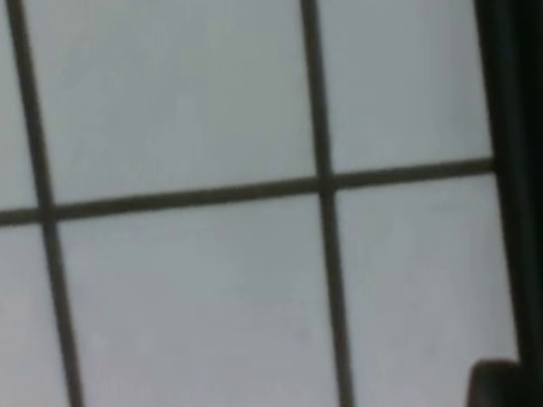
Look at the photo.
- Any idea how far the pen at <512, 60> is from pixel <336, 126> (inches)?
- Straight line: 1.1 inches.
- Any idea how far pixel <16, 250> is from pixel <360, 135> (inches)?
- Straight line: 2.3 inches.
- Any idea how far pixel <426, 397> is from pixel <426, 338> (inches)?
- Straight line: 0.4 inches.
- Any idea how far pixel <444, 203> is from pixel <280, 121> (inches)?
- Straight line: 1.2 inches.
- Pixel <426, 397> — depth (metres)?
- Close to 0.184 metres.
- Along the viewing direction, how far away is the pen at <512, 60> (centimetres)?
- The depth is 16.8 centimetres.
